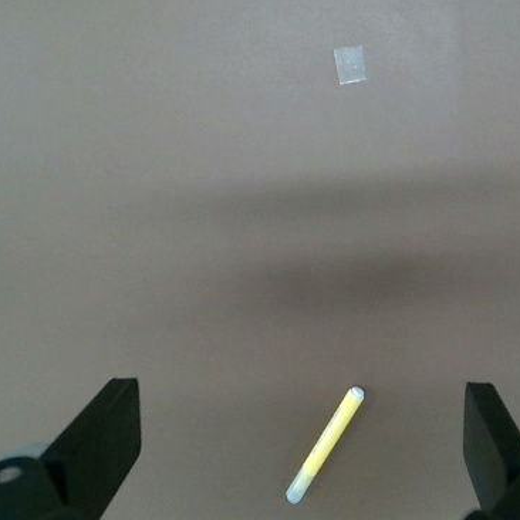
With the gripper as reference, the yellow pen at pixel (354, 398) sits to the right.
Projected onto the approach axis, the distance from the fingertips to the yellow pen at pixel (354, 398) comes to 33.1 centimetres.
